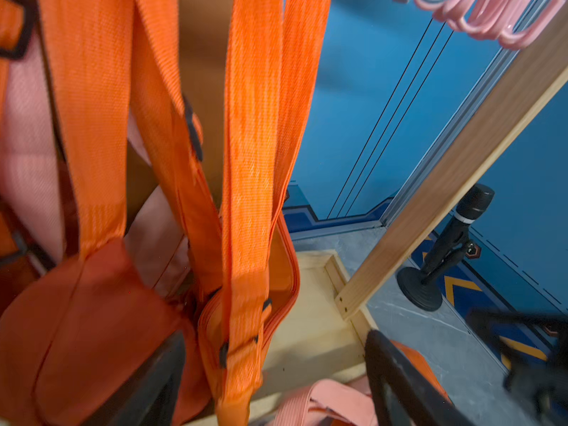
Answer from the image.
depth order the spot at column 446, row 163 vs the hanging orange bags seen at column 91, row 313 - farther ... spot at column 446, row 163
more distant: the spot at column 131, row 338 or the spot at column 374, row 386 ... spot at column 131, row 338
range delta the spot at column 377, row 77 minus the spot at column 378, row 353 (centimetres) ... 36.3
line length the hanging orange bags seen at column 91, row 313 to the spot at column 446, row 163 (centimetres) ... 38.4
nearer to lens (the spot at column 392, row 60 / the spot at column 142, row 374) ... spot at column 142, row 374
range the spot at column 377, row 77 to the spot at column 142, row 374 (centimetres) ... 52.5
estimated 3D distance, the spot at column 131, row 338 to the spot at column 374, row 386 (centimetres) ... 16.3
